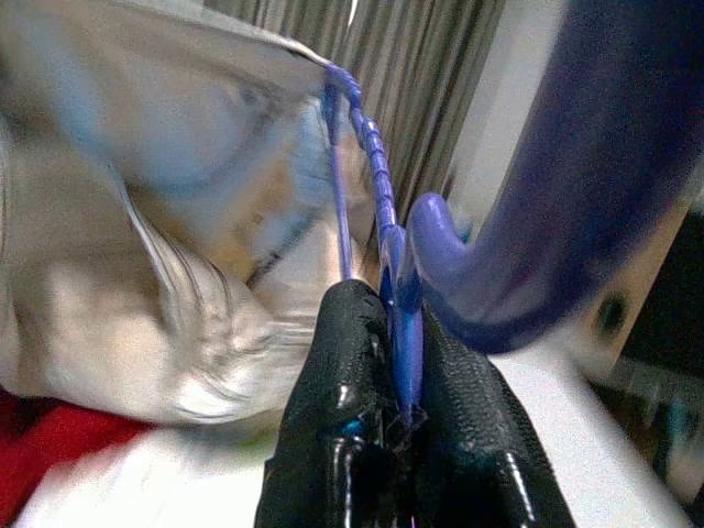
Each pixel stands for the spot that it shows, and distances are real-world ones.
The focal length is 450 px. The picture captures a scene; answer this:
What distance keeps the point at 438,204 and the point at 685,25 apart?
3.4cm

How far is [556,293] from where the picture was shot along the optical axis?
0.05 m

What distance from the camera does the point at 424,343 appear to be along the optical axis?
0.07 meters

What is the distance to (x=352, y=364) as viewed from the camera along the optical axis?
65 millimetres

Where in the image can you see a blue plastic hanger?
(518, 220)

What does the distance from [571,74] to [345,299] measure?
0.159 ft

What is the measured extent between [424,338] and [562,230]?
0.090 ft

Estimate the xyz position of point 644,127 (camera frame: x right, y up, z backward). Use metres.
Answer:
(0.032, 0.015, -0.049)

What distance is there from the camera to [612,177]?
0.164ft

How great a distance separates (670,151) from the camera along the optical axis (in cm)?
5.0

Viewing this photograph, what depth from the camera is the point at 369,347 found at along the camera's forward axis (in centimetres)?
6.8

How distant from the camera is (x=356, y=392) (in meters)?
0.06

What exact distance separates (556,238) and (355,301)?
0.04 meters

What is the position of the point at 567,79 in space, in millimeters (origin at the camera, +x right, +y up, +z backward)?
(25, 21, -51)

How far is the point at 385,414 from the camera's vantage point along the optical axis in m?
0.06
